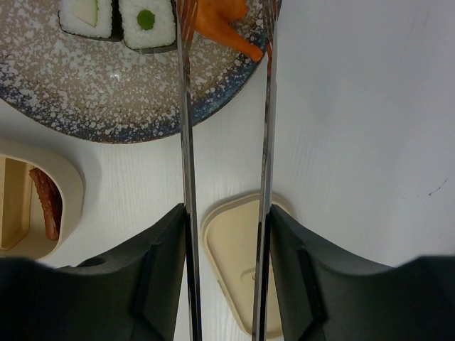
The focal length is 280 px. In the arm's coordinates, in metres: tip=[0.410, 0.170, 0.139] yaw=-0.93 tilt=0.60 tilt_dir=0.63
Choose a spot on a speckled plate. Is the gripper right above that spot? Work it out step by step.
Speckled plate: at (85, 92)
Going straight down, the gripper lands at: (227, 157)
Error right in the picture ≈ -0.125 m
Error up in the picture ≈ 0.062 m
Picture right, in the arm's axes = (cos(yaw), sin(yaw)) = (cos(-0.93), sin(-0.93)) = (0.598, -0.802)
Picture up, in the arm's axes = (-sin(yaw), cos(yaw)) = (0.802, 0.598)
Move = error right × picture right + error up × picture up = -0.125 × (0.598, -0.802) + 0.062 × (0.802, 0.598) = (-0.025, 0.137) m
Target = tip + move = (0.410, 0.170) + (-0.025, 0.137) = (0.385, 0.307) m
Distance to move = √((-0.025)² + 0.137²) = 0.139 m
Lined up (within 0.02 m)? 0.139 ≥ 0.02, so no
